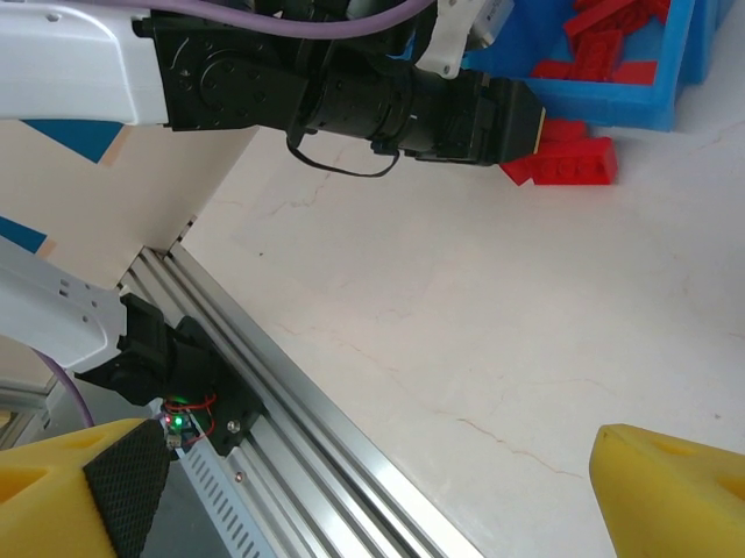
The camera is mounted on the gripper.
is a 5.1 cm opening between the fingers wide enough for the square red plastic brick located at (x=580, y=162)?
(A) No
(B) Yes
(B) Yes
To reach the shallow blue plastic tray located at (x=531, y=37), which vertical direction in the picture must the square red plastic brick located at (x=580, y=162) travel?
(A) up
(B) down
(A) up
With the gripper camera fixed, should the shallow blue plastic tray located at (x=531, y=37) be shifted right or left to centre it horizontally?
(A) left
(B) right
(A) left
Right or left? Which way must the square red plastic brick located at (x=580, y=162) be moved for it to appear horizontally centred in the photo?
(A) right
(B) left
(B) left
